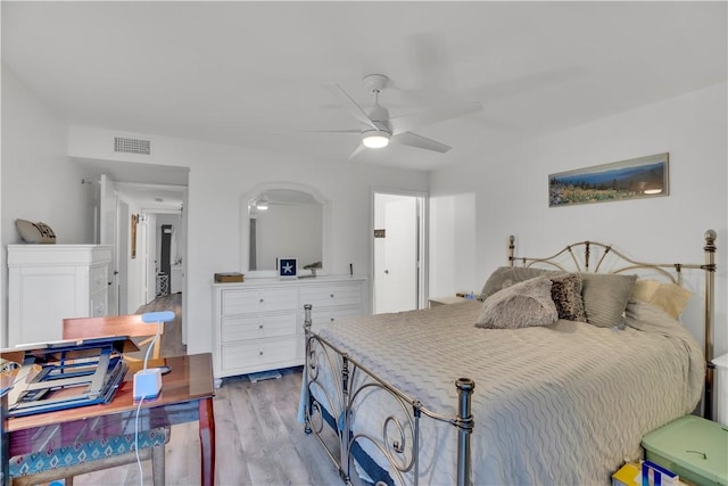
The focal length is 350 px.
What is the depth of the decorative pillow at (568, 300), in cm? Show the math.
Edge pixels: (565, 273), (570, 321)
True size ≈ 33.7 cm
Size in pixels = √((570 − 565)² + (321 − 273)²) = 48 px
Distance from the camera = focal length × true size ÷ size in pixels = 350 × 33.7 ÷ 48 = 245.7 cm
